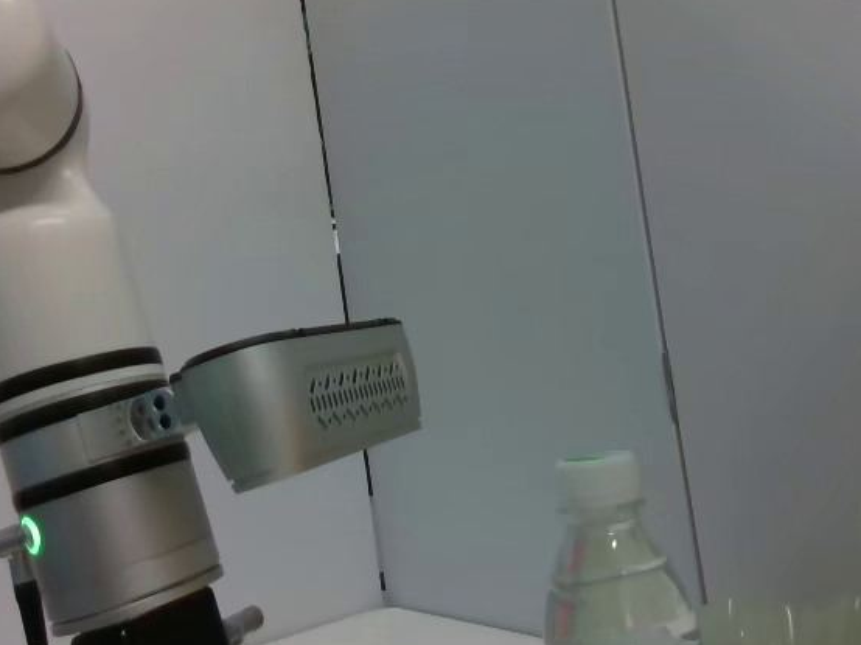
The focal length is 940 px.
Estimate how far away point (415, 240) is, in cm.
84.8
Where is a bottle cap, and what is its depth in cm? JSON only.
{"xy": [603, 479], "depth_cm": 35.1}
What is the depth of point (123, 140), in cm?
84.4
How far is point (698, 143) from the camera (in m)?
0.599
